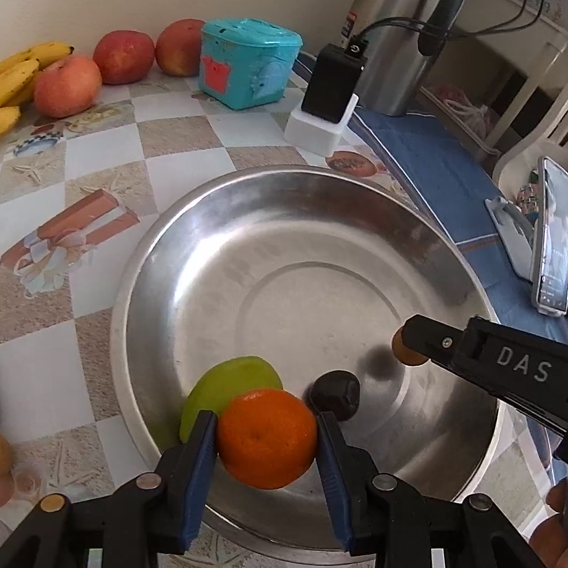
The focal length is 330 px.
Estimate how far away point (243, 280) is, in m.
0.201
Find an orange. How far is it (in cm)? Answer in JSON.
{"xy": [267, 430], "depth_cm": 10.5}
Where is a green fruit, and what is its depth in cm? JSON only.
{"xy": [234, 377], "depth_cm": 14.7}
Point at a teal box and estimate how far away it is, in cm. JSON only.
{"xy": [246, 57], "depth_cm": 21.7}
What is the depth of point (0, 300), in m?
0.164
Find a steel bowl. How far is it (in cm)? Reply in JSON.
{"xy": [302, 269], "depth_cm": 21.3}
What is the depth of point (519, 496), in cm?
17.8
